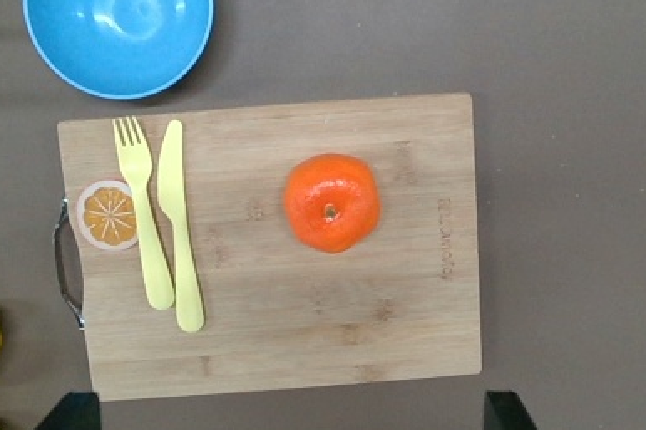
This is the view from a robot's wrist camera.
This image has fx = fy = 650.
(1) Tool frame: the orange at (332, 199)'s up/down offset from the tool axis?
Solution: Up: 0.3 inches
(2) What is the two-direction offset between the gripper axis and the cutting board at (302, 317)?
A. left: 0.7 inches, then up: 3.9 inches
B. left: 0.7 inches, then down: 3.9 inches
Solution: B
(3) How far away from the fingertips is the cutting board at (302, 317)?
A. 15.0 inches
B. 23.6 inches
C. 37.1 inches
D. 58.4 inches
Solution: A
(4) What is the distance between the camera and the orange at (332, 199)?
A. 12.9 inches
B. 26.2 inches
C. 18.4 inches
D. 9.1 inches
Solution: C
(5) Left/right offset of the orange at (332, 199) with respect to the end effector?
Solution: Right: 0.3 inches
